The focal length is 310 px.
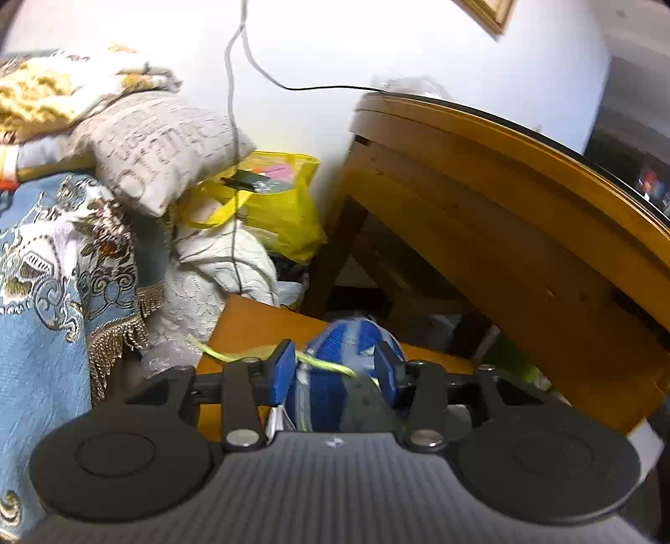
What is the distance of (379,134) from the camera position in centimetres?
47.2

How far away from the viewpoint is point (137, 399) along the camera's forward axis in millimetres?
72

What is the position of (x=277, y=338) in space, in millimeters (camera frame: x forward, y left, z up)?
(302, 59, -66)

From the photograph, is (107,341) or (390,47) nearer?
(107,341)

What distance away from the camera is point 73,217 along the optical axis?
0.669 ft

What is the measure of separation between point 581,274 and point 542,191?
0.111 meters

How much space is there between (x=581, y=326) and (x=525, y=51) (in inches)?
55.66

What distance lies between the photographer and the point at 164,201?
0.993ft

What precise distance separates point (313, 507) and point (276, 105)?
886 mm

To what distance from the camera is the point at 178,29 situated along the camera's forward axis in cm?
52.1

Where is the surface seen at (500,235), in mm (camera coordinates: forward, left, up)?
(372, -218, 49)

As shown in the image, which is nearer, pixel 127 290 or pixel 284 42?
pixel 127 290

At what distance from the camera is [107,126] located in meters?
0.259

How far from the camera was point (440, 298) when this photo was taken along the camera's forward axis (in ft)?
2.530

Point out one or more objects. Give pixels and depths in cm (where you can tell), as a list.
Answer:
- neon-green lace (331, 366)
- blue shoe (348, 341): 22.5 cm

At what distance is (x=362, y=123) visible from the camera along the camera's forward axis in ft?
1.721

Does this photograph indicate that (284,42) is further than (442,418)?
Yes

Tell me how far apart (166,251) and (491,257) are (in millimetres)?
511
